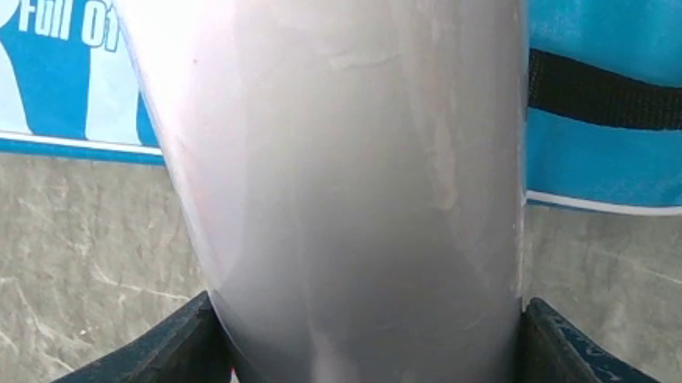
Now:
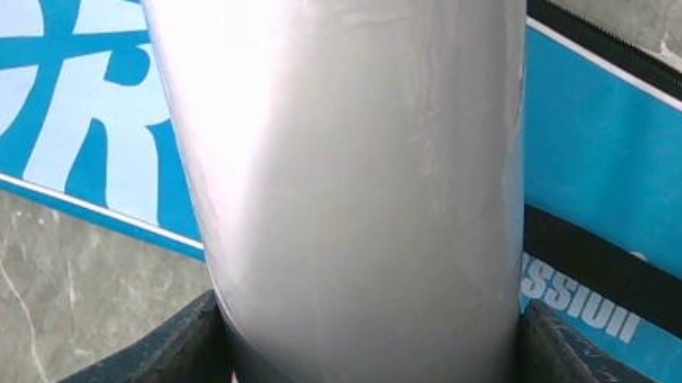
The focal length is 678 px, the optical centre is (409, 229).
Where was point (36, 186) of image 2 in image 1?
out of view
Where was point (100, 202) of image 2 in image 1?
out of view
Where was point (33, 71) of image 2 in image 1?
out of view
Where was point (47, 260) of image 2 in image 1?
out of view
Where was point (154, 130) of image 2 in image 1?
out of view
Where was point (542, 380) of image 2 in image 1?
on the gripper
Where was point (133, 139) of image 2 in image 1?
out of view
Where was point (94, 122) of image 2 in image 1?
out of view
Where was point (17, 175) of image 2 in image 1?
out of view
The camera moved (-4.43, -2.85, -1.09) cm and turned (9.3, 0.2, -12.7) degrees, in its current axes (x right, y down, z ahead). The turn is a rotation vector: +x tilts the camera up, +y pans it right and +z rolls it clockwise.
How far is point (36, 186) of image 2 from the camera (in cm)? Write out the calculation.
In image 1: out of view, so can't triangulate
Depth by eye ≈ 33.7 cm
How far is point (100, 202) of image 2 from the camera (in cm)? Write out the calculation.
In image 1: out of view, so can't triangulate
Depth by eye ≈ 32.7 cm
